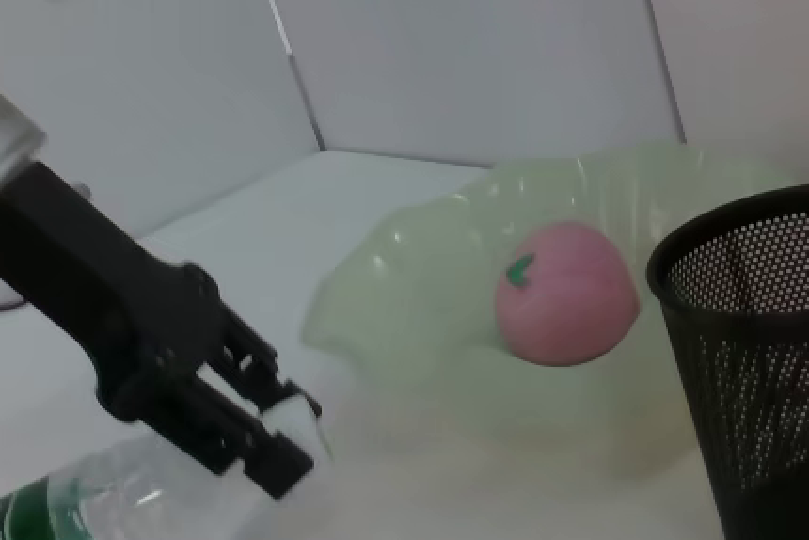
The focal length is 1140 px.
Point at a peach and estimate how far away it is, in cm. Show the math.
Pixel: (571, 290)
Endpoints: (498, 323), (627, 268)
Size in pixels = √((627 - 498)² + (323 - 268)²) = 140 px
Physical size ≈ 6.1 cm
Distance = focal length · physical size / size in pixels = 1140 · 6.1 / 140 = 49.7 cm
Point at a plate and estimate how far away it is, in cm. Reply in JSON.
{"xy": [392, 298], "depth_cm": 53.6}
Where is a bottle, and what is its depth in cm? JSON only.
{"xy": [55, 539], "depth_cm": 37.1}
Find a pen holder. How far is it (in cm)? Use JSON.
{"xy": [806, 394], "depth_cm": 29.4}
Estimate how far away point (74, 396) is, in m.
0.645
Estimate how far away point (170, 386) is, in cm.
36.0
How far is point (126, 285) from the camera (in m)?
0.365
